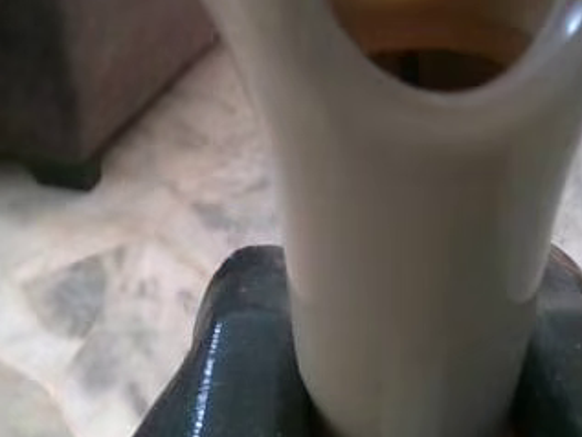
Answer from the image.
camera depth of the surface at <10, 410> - 105 cm
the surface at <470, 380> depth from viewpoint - 6 cm
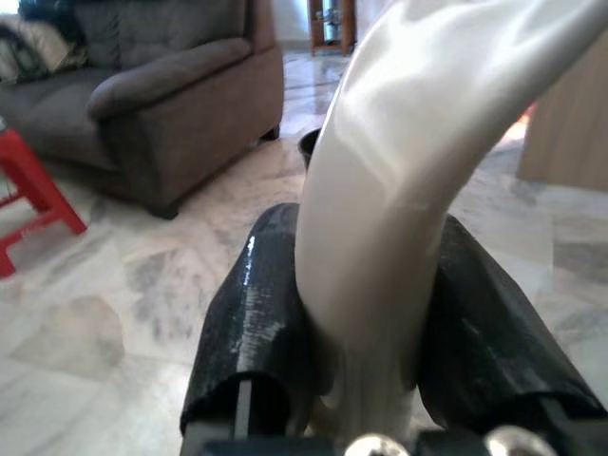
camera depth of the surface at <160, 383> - 93 cm
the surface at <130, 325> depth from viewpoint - 108 cm
